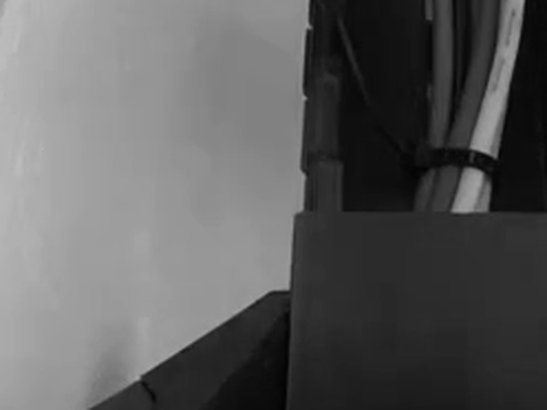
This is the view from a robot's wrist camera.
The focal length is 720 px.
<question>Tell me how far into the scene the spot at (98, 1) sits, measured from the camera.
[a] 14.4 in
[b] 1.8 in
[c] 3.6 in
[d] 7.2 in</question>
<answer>[d] 7.2 in</answer>
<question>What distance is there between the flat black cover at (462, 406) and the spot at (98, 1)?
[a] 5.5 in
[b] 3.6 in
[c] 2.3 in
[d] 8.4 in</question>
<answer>[a] 5.5 in</answer>
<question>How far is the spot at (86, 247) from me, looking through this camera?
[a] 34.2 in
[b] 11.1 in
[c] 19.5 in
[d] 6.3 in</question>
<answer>[d] 6.3 in</answer>
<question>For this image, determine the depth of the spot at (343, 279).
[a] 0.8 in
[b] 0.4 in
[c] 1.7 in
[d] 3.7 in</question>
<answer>[d] 3.7 in</answer>
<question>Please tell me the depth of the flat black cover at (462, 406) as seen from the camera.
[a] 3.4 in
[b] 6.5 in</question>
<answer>[a] 3.4 in</answer>
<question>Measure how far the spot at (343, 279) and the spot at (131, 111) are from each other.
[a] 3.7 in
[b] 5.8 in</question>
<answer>[a] 3.7 in</answer>
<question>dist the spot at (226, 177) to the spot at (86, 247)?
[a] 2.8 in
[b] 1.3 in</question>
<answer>[b] 1.3 in</answer>
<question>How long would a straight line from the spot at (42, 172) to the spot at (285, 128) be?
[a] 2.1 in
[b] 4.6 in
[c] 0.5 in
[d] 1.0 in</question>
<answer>[a] 2.1 in</answer>
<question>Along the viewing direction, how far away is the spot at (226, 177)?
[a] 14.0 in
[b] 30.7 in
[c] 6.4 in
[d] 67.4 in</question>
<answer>[c] 6.4 in</answer>
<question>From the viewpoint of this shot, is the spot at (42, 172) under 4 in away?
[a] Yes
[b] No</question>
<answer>[b] No</answer>
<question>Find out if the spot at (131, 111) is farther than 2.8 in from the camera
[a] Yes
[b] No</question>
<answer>[a] Yes</answer>
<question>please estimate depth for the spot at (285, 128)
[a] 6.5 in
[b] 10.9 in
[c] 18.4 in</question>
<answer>[a] 6.5 in</answer>
